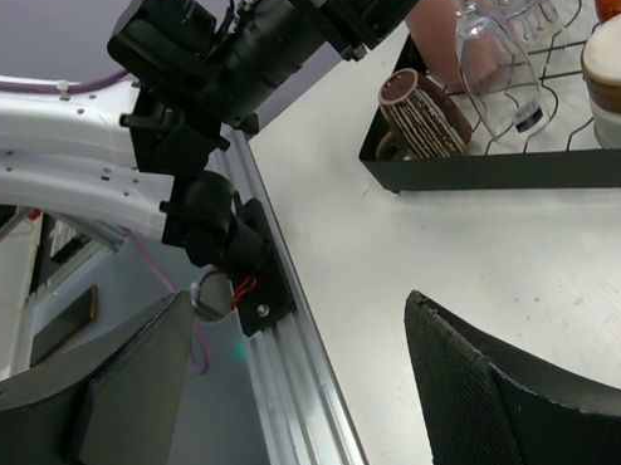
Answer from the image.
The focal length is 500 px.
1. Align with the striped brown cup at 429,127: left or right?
Right.
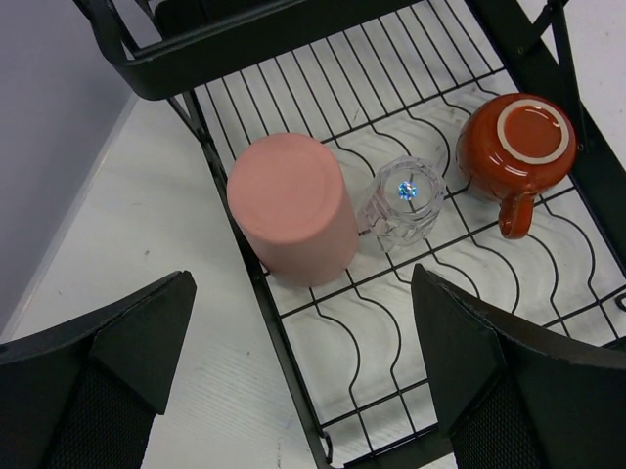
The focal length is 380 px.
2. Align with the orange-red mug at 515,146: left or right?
Right.
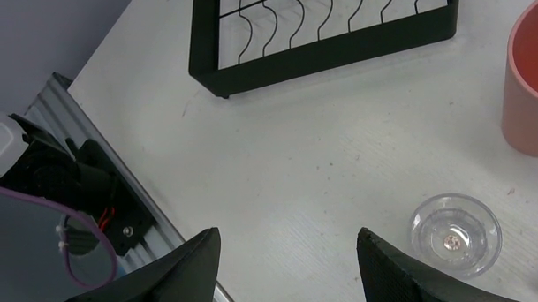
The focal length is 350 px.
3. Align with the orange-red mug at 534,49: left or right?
Right.
